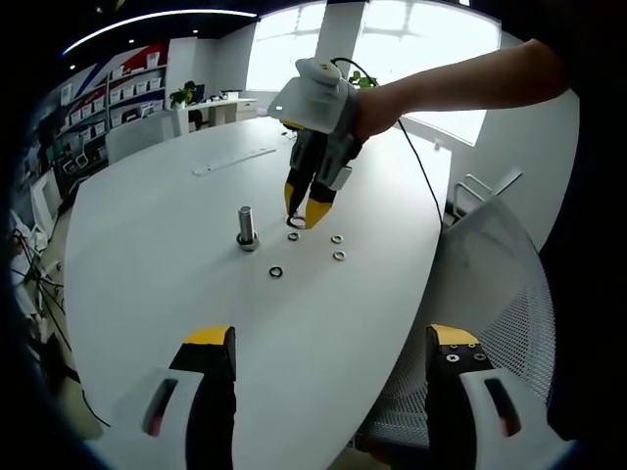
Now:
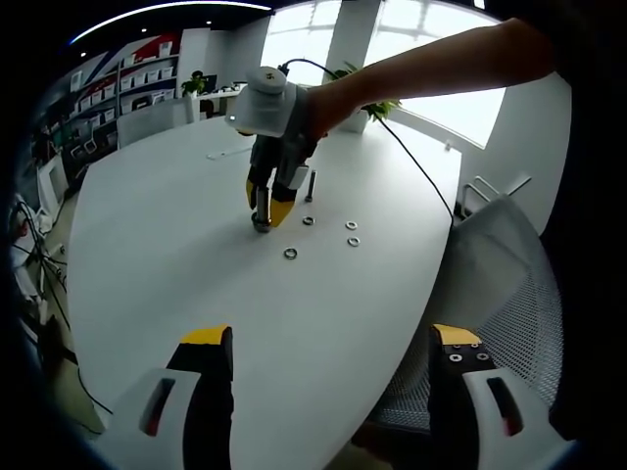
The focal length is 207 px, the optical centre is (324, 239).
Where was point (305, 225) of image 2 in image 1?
[290, 241]
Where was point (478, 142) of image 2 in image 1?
[467, 139]
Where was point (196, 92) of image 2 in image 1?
[184, 103]
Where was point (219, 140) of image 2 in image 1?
[206, 154]
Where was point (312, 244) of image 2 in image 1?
[297, 261]
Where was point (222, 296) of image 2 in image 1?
[211, 318]
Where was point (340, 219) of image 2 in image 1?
[326, 233]
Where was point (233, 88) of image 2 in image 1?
[221, 97]
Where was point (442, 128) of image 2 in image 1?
[430, 127]
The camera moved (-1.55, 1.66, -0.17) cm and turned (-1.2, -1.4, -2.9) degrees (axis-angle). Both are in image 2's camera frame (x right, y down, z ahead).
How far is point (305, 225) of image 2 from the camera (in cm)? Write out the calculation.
Match in image 1: (290, 241)
Lens distortion: small
With the camera's turn undone = (290, 241) rotated by (1.2, 1.4, 2.9) degrees = (295, 235)
Parallax in x = 295 - 305 = -10 px
Pixels from centre = 295 - 324 = -29 px
Depth = (focal length * move right - pixels from centre * move ahead) / parallax = (207 * (-1.55) - (-29) * (-0.17)) / (-10) = (-320.85 - 4.93) / (-10) = -325.78 / (-10) = 32.6 cm
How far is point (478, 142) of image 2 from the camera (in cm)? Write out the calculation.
Match in image 1: (467, 139)
Lens distortion: too large to triangulate
Depth by eye: about 162.1 cm
